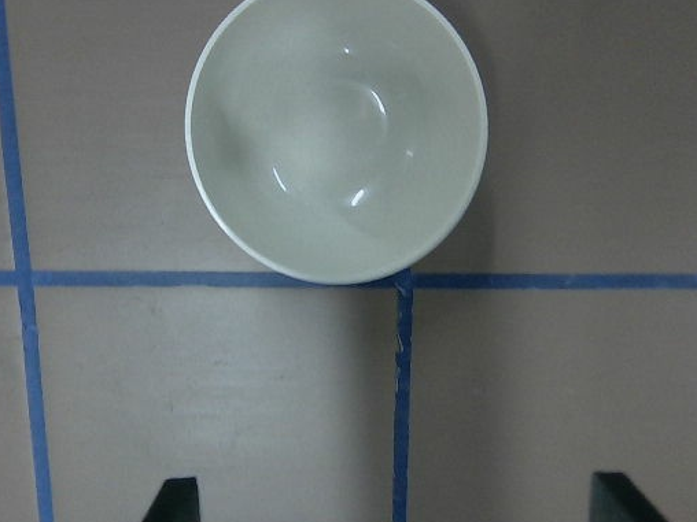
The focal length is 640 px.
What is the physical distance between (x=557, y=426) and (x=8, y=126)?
39.4 centimetres

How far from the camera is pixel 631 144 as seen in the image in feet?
1.267

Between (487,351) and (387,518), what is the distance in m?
0.136

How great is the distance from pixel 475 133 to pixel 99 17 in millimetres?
226

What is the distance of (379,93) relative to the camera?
378 mm

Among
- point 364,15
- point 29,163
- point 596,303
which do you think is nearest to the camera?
point 364,15

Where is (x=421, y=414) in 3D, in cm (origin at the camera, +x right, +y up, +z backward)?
(4.8, -10.2, -42.1)

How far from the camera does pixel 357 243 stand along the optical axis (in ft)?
1.204

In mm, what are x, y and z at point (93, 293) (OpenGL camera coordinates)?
(-160, -21, -400)

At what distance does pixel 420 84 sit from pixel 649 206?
0.537 feet

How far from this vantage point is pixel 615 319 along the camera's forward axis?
0.409 metres

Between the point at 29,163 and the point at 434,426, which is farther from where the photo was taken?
the point at 434,426

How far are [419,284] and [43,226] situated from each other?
0.774ft

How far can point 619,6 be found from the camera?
37.0cm

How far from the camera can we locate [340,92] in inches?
15.01

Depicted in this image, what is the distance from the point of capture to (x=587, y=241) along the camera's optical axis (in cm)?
39.9

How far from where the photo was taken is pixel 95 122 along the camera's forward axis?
378 millimetres

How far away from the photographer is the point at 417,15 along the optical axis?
31.5 centimetres

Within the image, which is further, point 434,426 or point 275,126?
point 434,426

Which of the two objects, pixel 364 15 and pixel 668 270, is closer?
pixel 364 15

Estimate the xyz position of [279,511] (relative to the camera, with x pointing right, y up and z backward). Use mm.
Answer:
(-47, -171, -434)

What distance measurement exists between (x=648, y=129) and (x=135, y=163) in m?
0.310

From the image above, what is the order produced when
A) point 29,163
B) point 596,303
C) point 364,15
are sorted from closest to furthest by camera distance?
point 364,15 → point 29,163 → point 596,303
